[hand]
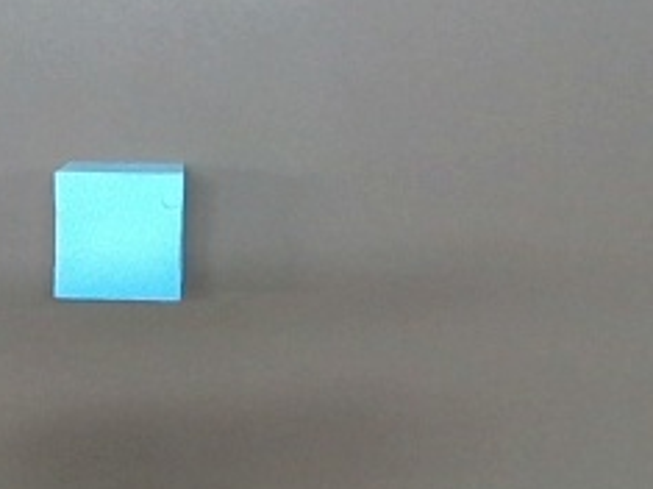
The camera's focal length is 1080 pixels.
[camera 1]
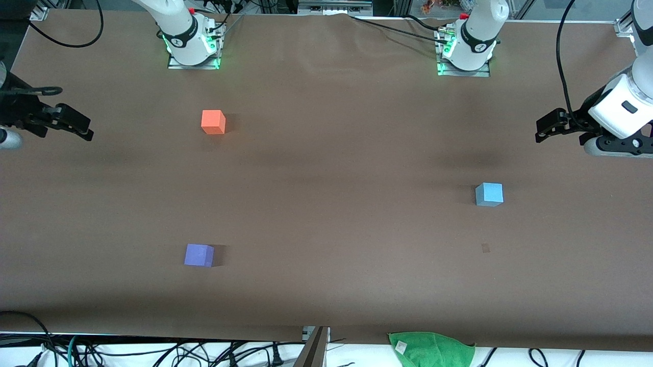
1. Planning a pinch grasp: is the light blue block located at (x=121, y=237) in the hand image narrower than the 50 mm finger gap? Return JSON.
{"result": false}
